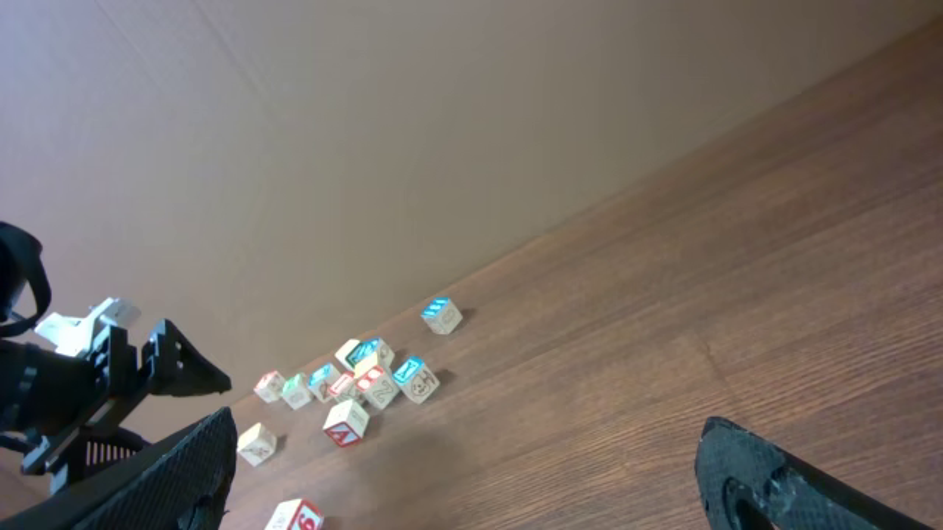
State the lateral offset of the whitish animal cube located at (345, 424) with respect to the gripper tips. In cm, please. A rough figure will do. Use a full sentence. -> With respect to the gripper tips, the lateral displacement of the whitish animal cube located at (345, 424) is 12 cm left.
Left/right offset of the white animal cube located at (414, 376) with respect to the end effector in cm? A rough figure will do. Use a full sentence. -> With respect to the gripper tips, the lateral displacement of the white animal cube located at (414, 376) is 5 cm left.
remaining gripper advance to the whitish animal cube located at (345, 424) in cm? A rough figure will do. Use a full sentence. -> Along the gripper's pointing direction, the whitish animal cube located at (345, 424) lies ahead of the fingertips by 29 cm.
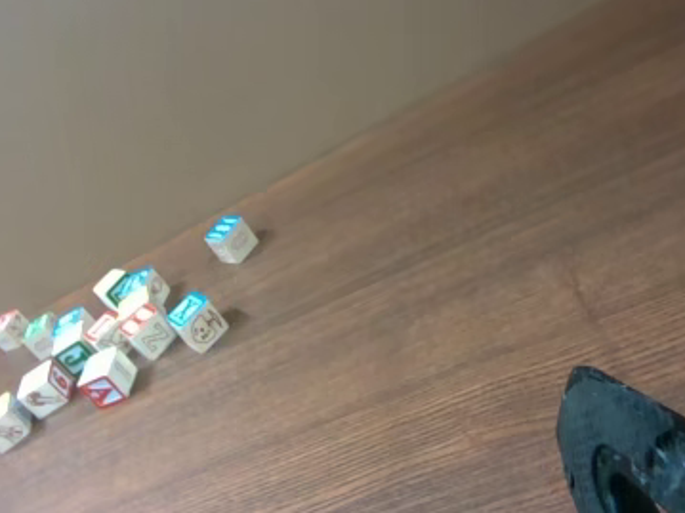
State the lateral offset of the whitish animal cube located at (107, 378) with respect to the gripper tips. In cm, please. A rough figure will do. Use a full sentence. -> With respect to the gripper tips, the lateral displacement of the whitish animal cube located at (107, 378) is 12 cm left.
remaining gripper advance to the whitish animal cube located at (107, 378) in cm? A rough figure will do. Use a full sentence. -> Along the gripper's pointing direction, the whitish animal cube located at (107, 378) lies ahead of the fingertips by 29 cm.
